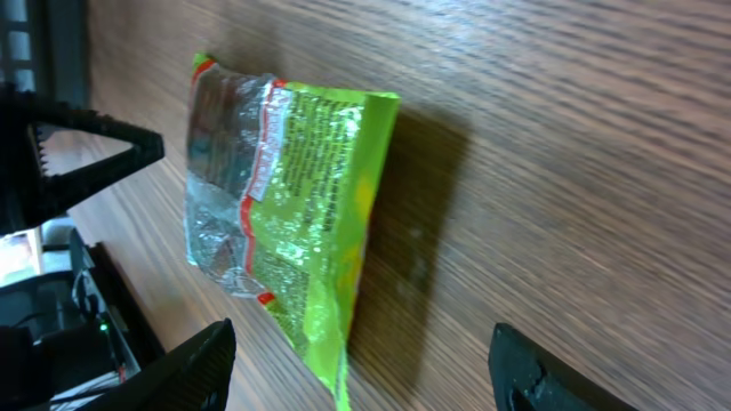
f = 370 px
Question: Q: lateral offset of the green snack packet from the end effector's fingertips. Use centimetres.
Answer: Left: 2.9 centimeters

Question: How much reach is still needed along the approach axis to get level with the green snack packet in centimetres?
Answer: 6.9 centimeters

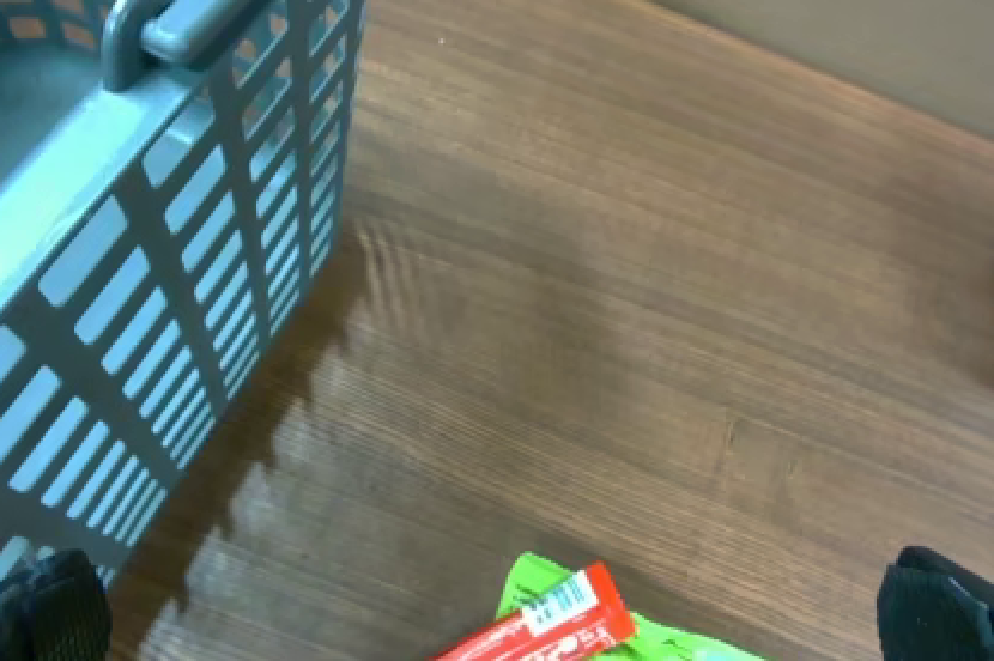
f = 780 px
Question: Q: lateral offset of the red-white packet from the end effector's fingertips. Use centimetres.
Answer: Right: 3.4 centimeters

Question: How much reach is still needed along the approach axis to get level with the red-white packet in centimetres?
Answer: 17.6 centimeters

